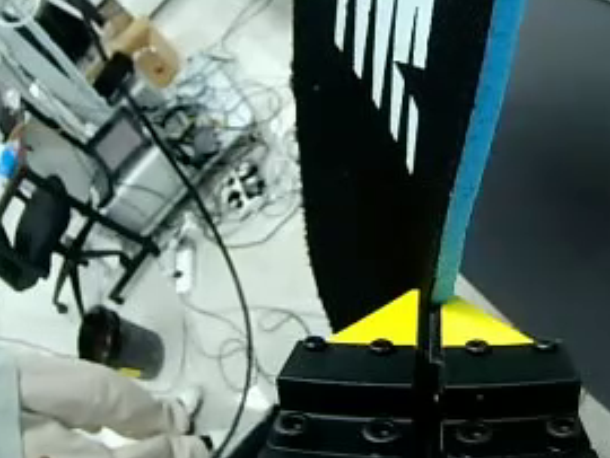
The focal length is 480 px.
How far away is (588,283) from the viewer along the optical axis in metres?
0.410

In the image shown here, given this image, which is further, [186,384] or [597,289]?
[186,384]

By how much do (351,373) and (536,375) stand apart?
34 millimetres

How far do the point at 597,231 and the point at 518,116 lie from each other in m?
0.179

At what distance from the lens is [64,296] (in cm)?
247.9

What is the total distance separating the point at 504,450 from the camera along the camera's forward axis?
73mm

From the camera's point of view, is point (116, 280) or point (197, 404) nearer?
point (197, 404)

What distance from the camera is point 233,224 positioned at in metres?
1.899

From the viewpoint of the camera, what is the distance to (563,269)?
0.430m

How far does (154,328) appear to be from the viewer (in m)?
1.960

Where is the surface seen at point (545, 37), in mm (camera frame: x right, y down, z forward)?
(311, -248, 533)

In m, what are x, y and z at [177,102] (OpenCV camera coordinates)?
(-0.665, -0.598, 2.315)

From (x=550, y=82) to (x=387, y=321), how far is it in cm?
52.5

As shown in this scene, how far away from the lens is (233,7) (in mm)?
2753

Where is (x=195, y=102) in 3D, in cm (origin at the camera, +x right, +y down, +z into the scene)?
(-55.0, -58.2, 224.3)

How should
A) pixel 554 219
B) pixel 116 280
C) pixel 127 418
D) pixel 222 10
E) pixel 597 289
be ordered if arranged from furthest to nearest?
pixel 222 10, pixel 116 280, pixel 127 418, pixel 554 219, pixel 597 289

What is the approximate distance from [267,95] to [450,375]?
2.146 metres

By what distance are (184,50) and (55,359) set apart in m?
2.252

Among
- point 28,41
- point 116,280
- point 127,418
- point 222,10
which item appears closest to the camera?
point 127,418

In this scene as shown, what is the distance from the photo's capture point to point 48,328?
2.496 m

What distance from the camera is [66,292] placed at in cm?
247.8

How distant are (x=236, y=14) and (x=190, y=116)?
922mm

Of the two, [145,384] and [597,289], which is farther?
[145,384]
